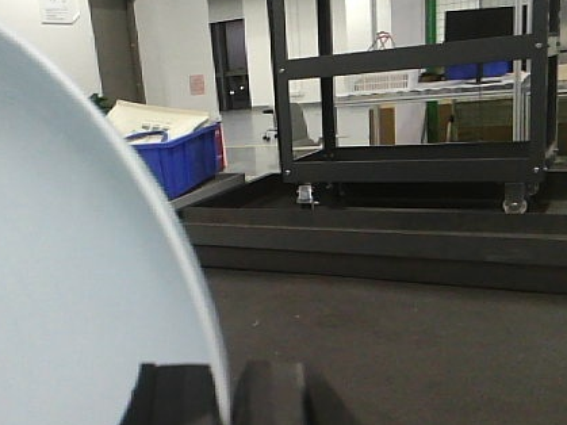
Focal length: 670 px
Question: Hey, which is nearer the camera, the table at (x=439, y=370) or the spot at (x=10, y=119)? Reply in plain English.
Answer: The spot at (x=10, y=119) is closer to the camera.

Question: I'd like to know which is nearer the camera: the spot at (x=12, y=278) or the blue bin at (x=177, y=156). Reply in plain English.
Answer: Pretty sure it's the spot at (x=12, y=278).

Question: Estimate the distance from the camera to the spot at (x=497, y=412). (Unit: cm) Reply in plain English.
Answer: Around 68.8 cm.

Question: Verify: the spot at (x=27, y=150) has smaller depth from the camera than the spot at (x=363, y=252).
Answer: yes

